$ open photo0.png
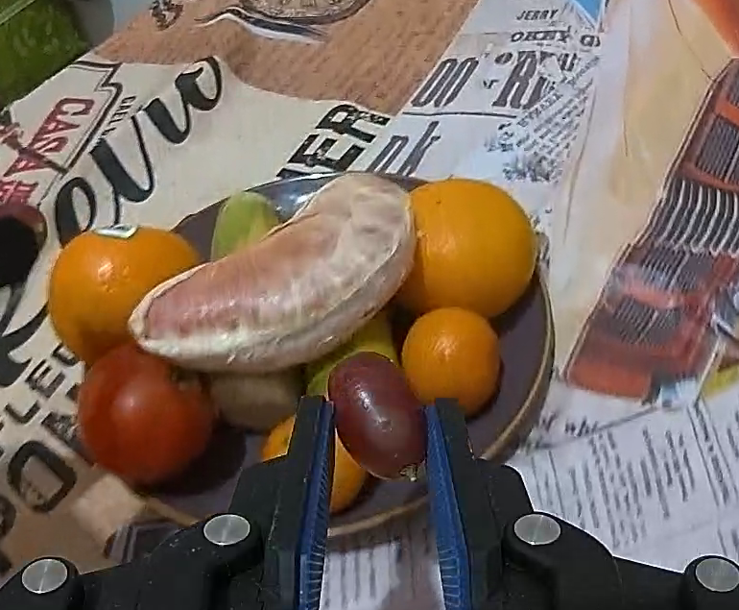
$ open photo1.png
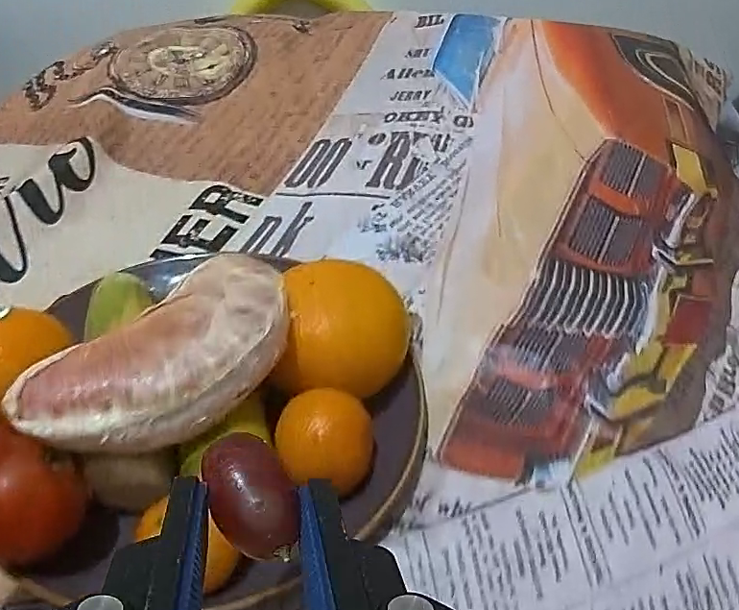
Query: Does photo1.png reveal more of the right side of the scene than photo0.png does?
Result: yes
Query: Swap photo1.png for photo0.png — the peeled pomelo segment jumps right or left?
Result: right
